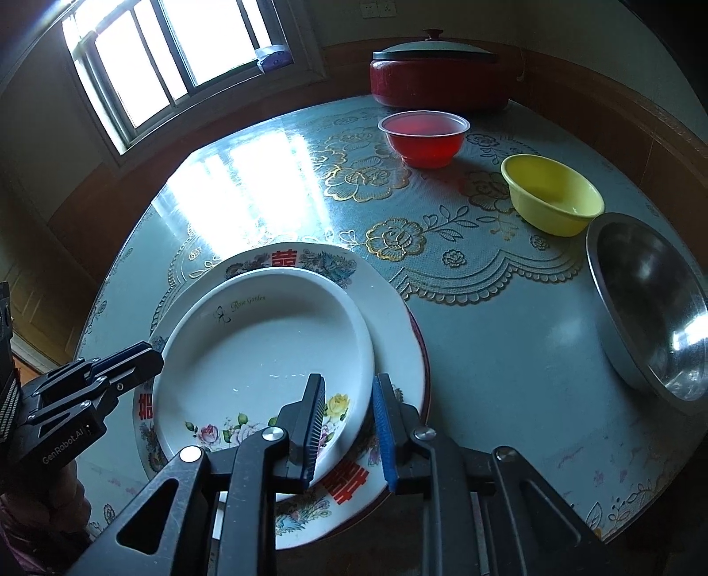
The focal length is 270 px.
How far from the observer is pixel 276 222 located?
0.306 metres

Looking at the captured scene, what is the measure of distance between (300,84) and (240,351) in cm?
143.8

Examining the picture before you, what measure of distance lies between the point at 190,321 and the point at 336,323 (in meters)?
0.113

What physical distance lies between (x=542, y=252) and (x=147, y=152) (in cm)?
186.6

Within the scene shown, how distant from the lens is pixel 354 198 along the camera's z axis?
0.989ft

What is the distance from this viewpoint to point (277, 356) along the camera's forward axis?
0.562 ft

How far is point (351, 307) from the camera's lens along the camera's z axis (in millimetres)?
152

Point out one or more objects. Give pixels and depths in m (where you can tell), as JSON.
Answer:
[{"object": "yellow bowl", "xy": [553, 195], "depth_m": 0.227}, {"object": "red bowl", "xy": [425, 138], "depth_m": 0.257}, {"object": "grey lid", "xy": [435, 49]}, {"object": "window", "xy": [177, 49]}, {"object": "steel bowl", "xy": [651, 306]}, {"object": "floral cover", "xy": [487, 310], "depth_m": 0.182}]

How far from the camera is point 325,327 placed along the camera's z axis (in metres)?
0.167

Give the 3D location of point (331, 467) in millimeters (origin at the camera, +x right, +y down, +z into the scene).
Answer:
(-8, 70, 109)

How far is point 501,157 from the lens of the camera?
30.8 centimetres

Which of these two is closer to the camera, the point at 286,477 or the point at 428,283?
the point at 286,477

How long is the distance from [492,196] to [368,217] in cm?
14.5

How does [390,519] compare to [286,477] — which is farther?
[390,519]

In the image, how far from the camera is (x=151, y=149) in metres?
1.083

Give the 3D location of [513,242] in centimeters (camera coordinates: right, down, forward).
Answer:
(15.1, -6.2, 21.3)

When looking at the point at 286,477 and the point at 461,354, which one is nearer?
the point at 286,477

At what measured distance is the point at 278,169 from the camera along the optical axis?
397 mm
